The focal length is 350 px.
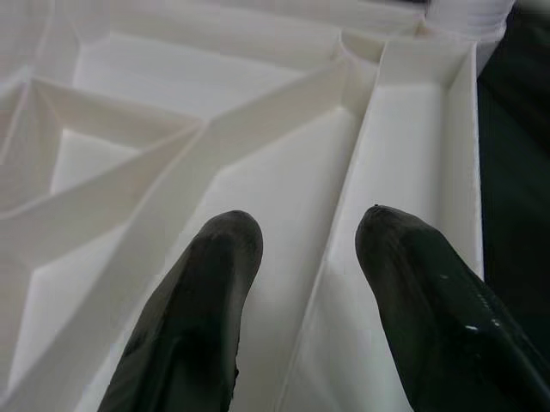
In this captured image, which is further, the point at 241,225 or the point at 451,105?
the point at 451,105

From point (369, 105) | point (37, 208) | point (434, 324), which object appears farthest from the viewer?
point (369, 105)

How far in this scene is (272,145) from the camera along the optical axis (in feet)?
0.62

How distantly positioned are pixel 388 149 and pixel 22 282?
0.17 meters

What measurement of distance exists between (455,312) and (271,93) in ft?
0.47

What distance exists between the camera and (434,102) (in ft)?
0.66

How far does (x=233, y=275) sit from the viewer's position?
0.226 feet

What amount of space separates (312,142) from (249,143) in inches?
1.38

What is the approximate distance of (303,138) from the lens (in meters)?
0.19

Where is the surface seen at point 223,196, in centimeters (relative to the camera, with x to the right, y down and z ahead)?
(-2.5, -0.5, 16.9)

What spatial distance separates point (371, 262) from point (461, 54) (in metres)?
0.17

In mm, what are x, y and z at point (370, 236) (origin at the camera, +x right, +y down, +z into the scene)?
(24, 8, 88)

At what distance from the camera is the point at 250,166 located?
180mm

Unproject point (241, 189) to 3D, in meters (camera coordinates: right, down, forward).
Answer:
(-0.017, -0.008, 0.171)

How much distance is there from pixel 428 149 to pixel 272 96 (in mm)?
85

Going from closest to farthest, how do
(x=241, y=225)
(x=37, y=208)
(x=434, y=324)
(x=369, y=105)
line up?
(x=434, y=324)
(x=241, y=225)
(x=37, y=208)
(x=369, y=105)

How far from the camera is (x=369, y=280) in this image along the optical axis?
0.09 meters

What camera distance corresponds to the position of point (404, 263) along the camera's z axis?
70 millimetres

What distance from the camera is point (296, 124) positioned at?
194 millimetres

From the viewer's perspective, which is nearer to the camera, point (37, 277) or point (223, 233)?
point (223, 233)

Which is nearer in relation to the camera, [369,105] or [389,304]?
[389,304]

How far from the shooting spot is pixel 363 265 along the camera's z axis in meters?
0.09

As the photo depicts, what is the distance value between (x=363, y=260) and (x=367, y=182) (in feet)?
0.26
